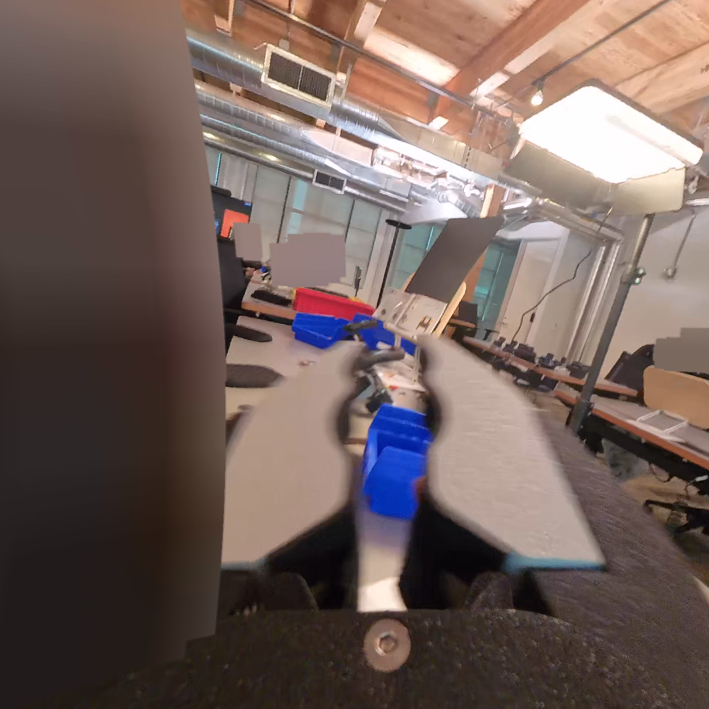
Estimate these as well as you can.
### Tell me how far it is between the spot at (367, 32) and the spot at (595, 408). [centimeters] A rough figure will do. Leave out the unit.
382

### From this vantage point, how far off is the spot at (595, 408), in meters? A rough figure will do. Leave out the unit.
1.97

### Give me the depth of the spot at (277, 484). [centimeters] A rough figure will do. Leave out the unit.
8

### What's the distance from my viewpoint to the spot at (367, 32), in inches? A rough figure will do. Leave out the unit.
147

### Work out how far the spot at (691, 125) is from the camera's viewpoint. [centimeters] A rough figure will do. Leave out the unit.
358

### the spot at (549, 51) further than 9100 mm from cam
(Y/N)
N.

